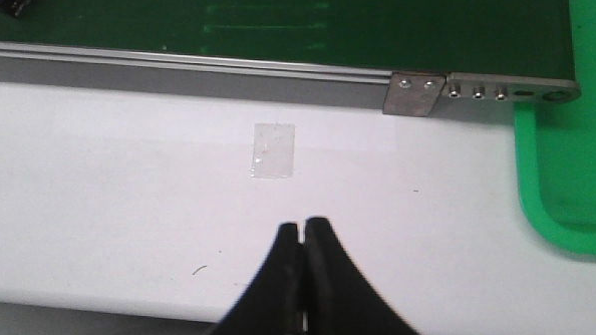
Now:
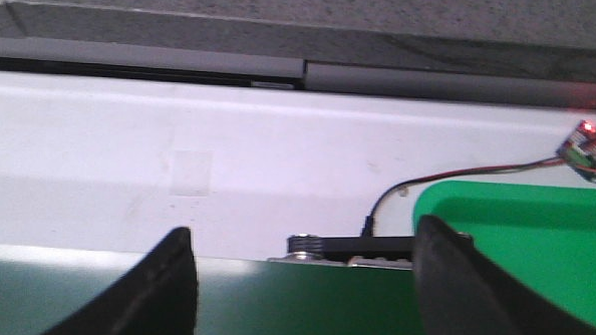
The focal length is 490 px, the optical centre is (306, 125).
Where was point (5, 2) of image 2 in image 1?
out of view
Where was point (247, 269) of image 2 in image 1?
out of view
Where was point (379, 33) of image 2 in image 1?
out of view
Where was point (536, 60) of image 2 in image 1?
out of view
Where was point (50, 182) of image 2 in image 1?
out of view
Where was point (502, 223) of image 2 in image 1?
out of view
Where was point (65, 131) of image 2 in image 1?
out of view
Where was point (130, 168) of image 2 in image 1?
out of view
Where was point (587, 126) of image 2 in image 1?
out of view
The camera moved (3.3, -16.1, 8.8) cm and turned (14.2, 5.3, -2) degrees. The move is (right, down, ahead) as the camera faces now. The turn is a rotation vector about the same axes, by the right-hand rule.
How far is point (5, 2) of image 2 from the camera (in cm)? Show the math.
Match in image 1: out of view, so can't triangulate
Depth by eye: about 36.1 cm
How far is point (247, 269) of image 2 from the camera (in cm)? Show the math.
Match in image 1: out of view, so can't triangulate
Depth by eye: about 29.0 cm
